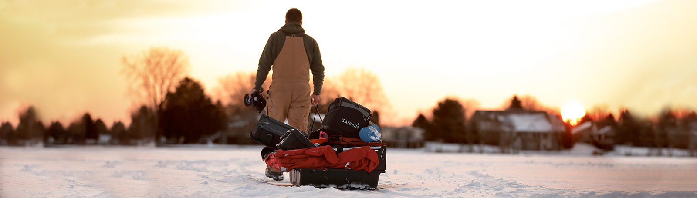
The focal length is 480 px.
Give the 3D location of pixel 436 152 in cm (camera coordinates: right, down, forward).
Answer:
(687, 414, 3769)

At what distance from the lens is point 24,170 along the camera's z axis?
6.72 m

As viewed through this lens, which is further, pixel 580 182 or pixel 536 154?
pixel 536 154

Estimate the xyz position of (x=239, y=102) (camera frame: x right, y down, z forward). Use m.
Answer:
(-11.31, 0.41, 50.31)

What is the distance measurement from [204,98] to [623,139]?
1500 inches

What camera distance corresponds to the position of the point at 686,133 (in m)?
40.1

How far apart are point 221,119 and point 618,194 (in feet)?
137

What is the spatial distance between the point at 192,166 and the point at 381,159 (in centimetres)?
495

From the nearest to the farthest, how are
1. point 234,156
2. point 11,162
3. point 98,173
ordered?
point 98,173, point 11,162, point 234,156

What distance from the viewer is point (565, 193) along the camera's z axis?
4.09 m

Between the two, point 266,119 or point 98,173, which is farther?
point 98,173

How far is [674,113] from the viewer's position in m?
34.3

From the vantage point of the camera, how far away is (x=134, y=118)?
116ft

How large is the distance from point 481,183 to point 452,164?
6526 millimetres

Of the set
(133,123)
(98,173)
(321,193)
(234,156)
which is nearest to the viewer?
(321,193)

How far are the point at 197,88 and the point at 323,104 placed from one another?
41.9ft

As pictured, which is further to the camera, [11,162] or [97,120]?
[97,120]

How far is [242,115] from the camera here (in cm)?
5016

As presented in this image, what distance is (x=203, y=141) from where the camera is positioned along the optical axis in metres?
42.7

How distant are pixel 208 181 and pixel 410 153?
24.6 metres

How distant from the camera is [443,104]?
4684cm

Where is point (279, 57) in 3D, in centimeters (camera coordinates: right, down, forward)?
(-68, -41, 475)

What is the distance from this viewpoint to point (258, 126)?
4449 mm
